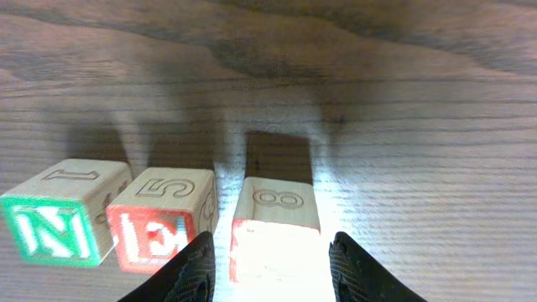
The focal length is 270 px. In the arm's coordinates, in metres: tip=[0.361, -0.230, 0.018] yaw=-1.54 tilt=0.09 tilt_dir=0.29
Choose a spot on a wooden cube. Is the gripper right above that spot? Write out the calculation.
Wooden cube: at (277, 247)
Spot straight below the gripper: (267, 247)
Offset right in the picture ≈ 0.004 m
Offset up in the picture ≈ 0.001 m
Picture right, in the arm's axes = (cos(yaw), sin(yaw)) = (cos(-1.54), sin(-1.54)) = (0.031, -1.000)
Picture up, in the arm's axes = (-sin(yaw), cos(yaw)) = (1.000, 0.031)
Move = offset right × picture right + offset up × picture up = 0.004 × (0.031, -1.000) + 0.001 × (1.000, 0.031) = (0.001, -0.004) m
New position = tip + move = (0.361, -0.230) + (0.001, -0.004) = (0.362, -0.234) m
Distance to move = √(0.001² + (-0.004)²) = 0.004 m
Lined up (within 0.02 m)? 0.004 < 0.02, so yes
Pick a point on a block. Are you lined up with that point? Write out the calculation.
Block: at (54, 205)
Spot straight below the gripper: (267, 247)
Offset right in the picture ≈ -0.072 m
Offset up in the picture ≈ 0.015 m
Picture right, in the arm's axes = (cos(yaw), sin(yaw)) = (cos(-1.54), sin(-1.54)) = (0.031, -1.000)
Picture up, in the arm's axes = (-sin(yaw), cos(yaw)) = (1.000, 0.031)
Move = offset right × picture right + offset up × picture up = -0.072 × (0.031, -1.000) + 0.015 × (1.000, 0.031) = (0.013, 0.072) m
New position = tip + move = (0.361, -0.230) + (0.013, 0.072) = (0.374, -0.158) m
Distance to move = √(0.013² + 0.072²) = 0.073 m
Lined up (within 0.02 m)? 0.073 ≥ 0.02, so no
